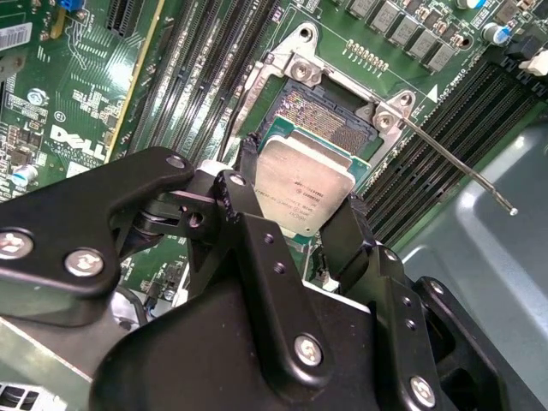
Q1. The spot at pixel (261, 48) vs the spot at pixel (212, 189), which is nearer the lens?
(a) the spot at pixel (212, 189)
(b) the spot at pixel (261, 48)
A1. (a) the spot at pixel (212, 189)

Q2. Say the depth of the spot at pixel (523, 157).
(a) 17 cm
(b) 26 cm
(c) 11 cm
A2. (a) 17 cm

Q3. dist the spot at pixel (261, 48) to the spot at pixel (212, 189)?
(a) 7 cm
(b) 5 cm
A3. (a) 7 cm

